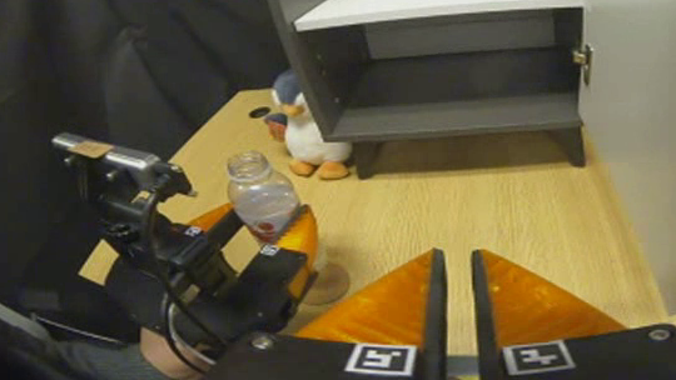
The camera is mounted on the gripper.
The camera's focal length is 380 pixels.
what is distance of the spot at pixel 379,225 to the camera 59.6 centimeters
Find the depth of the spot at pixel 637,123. 27.9 centimeters
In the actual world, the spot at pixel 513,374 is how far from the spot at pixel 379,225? 53.2 centimeters
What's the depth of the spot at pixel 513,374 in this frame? 6.6 centimeters
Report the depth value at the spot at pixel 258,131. 90.8 centimeters
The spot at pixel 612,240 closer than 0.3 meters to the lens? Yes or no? no
